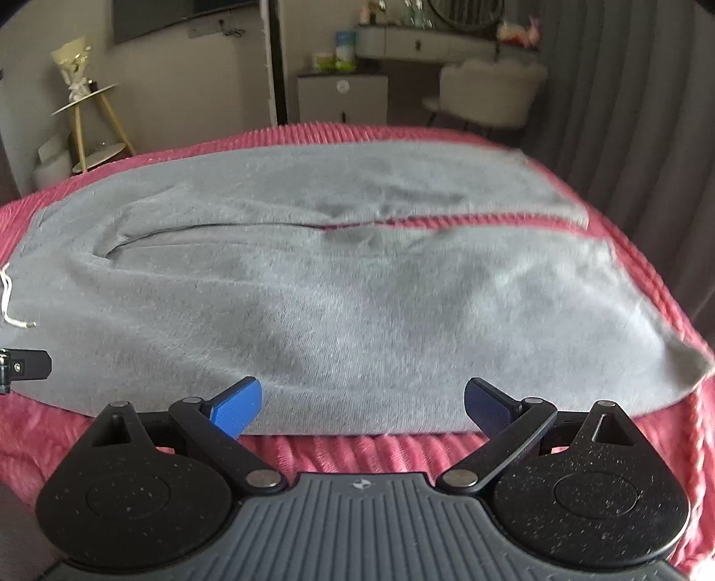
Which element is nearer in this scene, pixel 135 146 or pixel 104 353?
pixel 104 353

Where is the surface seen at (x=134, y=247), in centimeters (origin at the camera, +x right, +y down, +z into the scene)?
(-24.5, -6.9, 29.8)

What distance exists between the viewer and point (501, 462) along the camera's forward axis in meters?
0.063

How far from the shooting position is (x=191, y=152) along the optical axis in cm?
58.5

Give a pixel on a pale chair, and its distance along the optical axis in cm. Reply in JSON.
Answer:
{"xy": [486, 90], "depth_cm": 114.6}

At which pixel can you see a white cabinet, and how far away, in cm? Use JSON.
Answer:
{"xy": [341, 96], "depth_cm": 137.8}

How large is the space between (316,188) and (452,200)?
0.172m

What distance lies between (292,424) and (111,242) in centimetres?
31.2

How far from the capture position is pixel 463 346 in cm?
24.1

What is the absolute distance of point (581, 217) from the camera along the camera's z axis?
400 millimetres

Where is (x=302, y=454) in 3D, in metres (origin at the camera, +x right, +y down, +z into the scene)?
(-0.034, 0.084, 0.182)

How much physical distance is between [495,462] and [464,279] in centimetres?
24.5

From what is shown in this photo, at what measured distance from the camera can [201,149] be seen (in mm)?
588

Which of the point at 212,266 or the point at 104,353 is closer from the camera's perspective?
the point at 104,353

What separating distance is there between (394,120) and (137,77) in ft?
5.542

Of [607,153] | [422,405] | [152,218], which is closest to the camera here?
[422,405]

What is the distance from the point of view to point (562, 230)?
1.222 feet

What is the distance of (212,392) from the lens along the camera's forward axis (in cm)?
19.9

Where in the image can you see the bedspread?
(661,286)

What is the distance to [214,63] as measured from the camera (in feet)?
4.791
